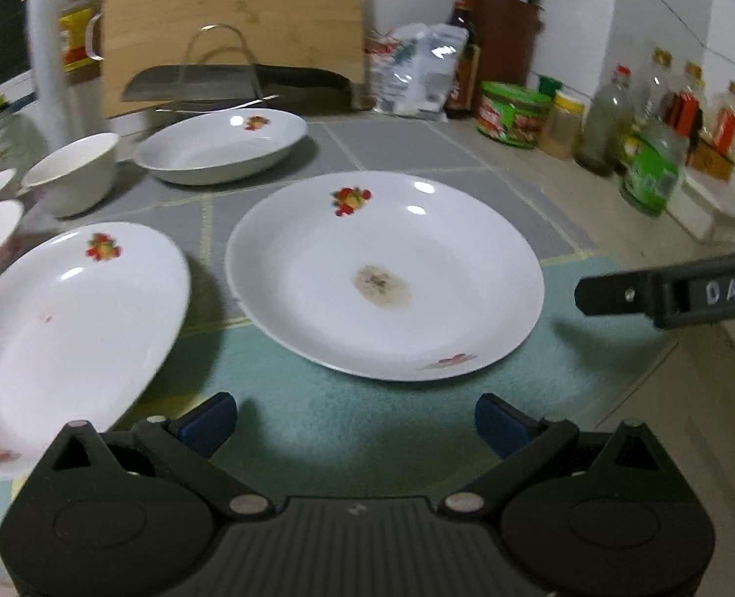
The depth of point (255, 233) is 0.213 metres.
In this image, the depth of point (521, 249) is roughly 0.218 metres.
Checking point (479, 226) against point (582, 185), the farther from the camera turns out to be point (582, 185).
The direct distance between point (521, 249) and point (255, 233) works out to 0.166 metres.
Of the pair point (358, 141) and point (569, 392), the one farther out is point (358, 141).
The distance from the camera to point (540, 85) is 0.452 metres.
